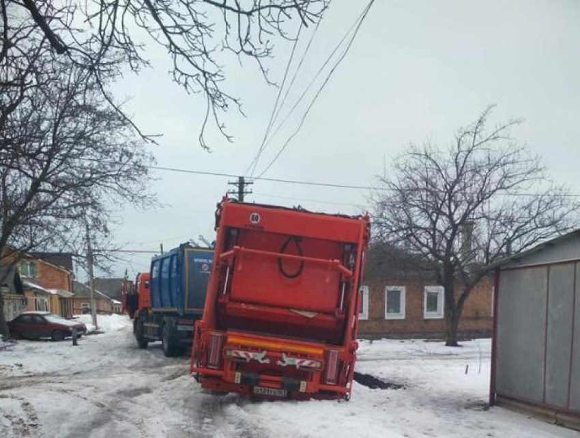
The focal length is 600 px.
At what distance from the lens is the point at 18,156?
350 inches

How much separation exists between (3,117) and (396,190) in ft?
55.4

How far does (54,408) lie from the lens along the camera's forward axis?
9.72m

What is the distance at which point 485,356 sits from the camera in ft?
69.6

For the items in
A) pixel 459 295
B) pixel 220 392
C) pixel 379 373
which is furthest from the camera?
pixel 459 295

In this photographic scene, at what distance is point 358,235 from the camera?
9875 millimetres

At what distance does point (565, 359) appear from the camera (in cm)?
891

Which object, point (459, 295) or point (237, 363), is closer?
point (237, 363)

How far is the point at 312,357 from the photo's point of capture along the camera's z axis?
9.44 m

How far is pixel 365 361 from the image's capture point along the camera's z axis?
19.2 m

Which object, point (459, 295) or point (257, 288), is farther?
point (459, 295)

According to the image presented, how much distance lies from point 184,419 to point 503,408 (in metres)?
5.47

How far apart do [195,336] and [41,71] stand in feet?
15.3

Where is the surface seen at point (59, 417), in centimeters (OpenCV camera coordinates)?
(-346, 297, 909)

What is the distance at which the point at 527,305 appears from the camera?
33.2ft

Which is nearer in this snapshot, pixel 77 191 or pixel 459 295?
pixel 77 191

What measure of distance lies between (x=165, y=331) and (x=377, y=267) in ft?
30.8

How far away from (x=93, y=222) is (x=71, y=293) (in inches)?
1654

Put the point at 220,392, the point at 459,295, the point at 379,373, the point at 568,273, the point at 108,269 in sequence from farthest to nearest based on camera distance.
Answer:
1. the point at 459,295
2. the point at 108,269
3. the point at 379,373
4. the point at 220,392
5. the point at 568,273

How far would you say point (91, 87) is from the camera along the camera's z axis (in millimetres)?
9094

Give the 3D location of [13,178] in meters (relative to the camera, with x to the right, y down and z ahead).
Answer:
(-9.39, -1.39, 20.53)

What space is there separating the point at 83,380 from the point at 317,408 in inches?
274

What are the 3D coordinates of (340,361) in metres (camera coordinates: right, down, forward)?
(0.81, 2.26, 9.63)
